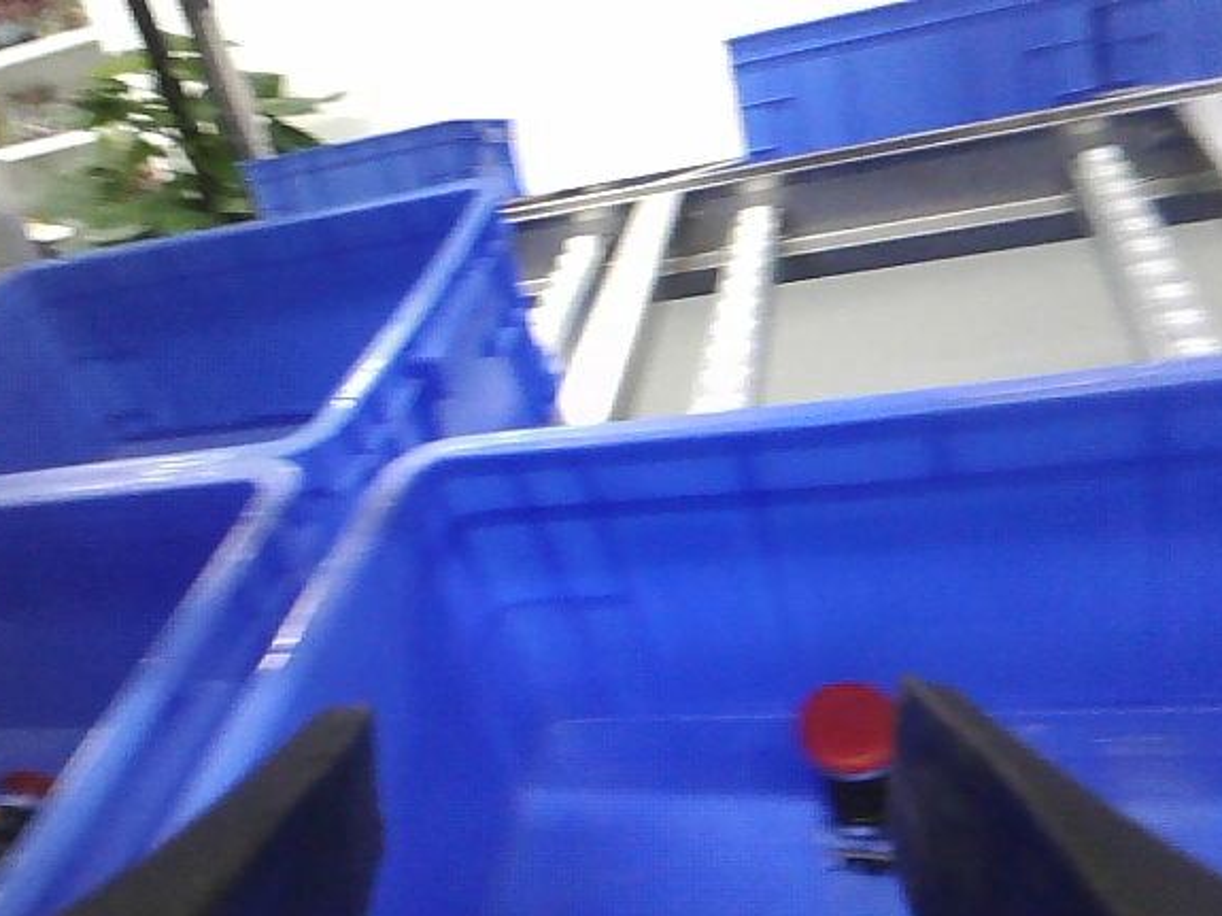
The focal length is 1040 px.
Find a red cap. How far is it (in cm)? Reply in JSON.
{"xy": [846, 721], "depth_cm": 37.4}
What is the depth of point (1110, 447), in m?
0.36
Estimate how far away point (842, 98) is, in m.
1.32
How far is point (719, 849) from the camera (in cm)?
43.0
